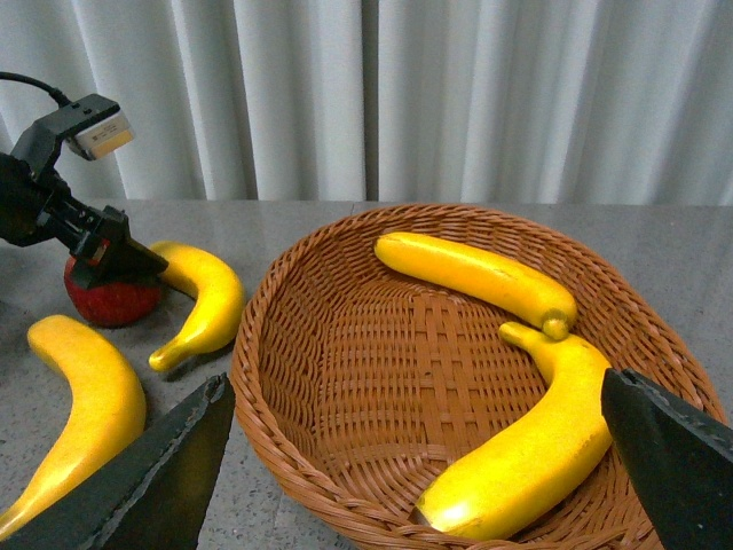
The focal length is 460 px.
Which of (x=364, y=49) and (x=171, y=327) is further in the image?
(x=364, y=49)

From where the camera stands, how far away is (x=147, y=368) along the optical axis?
341mm

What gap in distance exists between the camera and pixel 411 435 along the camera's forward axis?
275 mm

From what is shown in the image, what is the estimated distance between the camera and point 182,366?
34.2 centimetres

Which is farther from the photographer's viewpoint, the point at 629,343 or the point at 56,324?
the point at 56,324

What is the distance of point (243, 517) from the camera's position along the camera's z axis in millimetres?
241

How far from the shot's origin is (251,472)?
26.3cm

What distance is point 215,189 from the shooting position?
640 millimetres

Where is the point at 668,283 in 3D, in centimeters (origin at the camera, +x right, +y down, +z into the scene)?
(29.6, 0.3, 44.5)

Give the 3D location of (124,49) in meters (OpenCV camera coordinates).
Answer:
(-0.295, -0.280, 0.549)

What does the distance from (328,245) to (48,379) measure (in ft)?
0.762

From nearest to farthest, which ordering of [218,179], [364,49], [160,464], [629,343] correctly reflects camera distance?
[160,464], [629,343], [364,49], [218,179]

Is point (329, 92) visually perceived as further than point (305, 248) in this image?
Yes

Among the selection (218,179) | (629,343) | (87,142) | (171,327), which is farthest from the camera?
(218,179)

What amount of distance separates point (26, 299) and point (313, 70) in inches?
15.97

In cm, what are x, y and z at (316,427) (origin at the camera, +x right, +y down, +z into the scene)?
(-3.1, 9.0, 27.7)

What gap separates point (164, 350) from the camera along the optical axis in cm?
31.8

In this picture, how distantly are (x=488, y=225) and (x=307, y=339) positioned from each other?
0.201 meters

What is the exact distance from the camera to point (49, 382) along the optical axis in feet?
1.078

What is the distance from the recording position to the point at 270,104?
58.2 centimetres

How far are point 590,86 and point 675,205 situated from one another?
21.5 cm

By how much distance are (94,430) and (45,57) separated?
54.5 centimetres

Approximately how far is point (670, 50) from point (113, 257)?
25.21 inches
